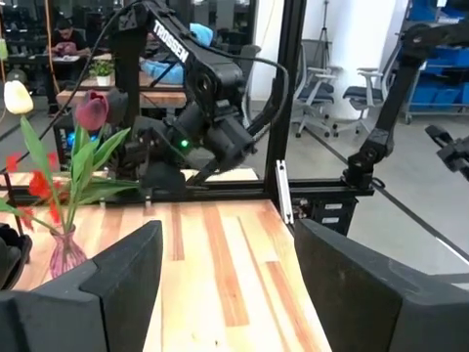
1. Which direction, left or right, do you sweep the maroon tulip located at <91, 110> to get it farther from the gripper, as the camera sees it?
left
2. Which edge of the image, right or left, should be trimmed inward to remove the cream tulip located at <18, 98> while keeping the maroon tulip located at <91, 110>?
left
3. Turn this picture through a full turn: is the cream tulip located at <18, 98> then on the right or left of it?
left
